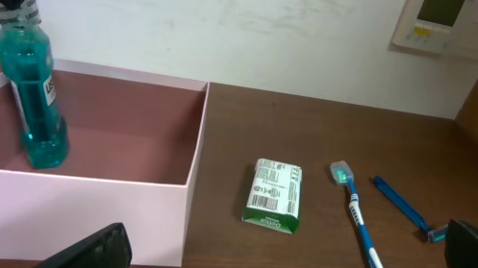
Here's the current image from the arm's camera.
To move the teal bottle at (22, 39) farther from the middle of the picture, which way would it have to go, right or left?
a. left
b. right
Answer: a.
Is the left half of the image free of the teal bottle at (22, 39)?
a. no
b. yes
Answer: a.
